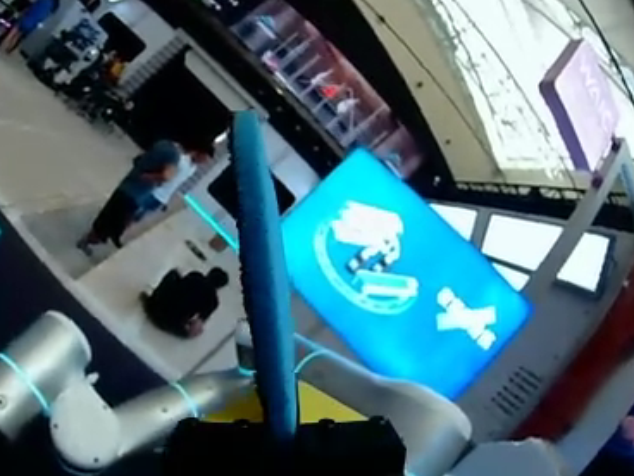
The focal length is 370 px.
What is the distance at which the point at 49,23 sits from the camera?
4241mm

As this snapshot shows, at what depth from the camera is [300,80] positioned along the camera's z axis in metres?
6.00

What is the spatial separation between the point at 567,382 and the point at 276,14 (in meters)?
6.73

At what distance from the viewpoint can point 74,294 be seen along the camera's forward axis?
6.844 feet

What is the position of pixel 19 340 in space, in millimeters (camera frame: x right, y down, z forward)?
(-373, 130, 335)

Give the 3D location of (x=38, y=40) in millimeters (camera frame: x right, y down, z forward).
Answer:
(-4732, -3501, 4248)

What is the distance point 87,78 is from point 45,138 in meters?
2.68

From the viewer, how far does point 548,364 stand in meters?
2.16

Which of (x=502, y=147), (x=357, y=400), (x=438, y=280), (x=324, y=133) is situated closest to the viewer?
(x=357, y=400)

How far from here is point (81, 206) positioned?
3.22m

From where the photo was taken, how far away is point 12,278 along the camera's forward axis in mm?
652

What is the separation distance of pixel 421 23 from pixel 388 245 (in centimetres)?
534.9

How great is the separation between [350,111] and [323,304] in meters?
5.34

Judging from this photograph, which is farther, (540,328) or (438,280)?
(540,328)

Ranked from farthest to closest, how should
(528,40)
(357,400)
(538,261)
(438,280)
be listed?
(528,40) > (538,261) > (438,280) > (357,400)

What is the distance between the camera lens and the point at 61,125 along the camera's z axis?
4.13 metres

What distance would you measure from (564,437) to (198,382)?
7.409 feet

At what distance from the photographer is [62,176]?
323.6 centimetres

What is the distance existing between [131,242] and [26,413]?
148.87 inches

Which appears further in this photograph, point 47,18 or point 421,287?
point 47,18

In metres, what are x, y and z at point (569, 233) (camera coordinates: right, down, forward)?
(1.475, -0.030, 1.756)

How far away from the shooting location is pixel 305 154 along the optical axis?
6406mm

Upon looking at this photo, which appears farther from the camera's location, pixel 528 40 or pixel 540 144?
pixel 540 144
